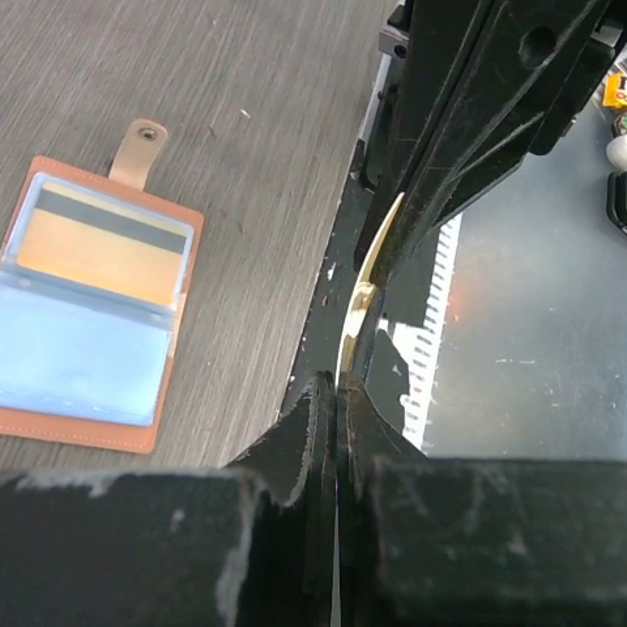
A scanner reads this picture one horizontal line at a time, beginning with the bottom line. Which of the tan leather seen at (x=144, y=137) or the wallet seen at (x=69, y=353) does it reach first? The wallet
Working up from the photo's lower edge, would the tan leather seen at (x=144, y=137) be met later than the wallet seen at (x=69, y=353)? Yes
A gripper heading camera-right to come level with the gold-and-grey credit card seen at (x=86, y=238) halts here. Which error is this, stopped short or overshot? Overshot
